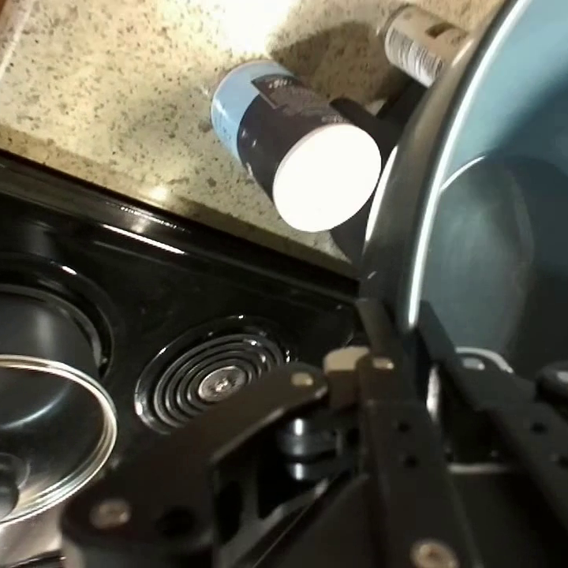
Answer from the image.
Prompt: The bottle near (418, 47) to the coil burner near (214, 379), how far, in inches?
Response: about 14.9 inches

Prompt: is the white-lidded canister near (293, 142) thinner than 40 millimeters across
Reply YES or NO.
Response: NO

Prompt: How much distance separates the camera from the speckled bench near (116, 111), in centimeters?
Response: about 46.4 centimeters

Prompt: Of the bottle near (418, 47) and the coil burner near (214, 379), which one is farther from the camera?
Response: the coil burner

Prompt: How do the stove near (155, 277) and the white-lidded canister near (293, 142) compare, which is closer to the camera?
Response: the white-lidded canister

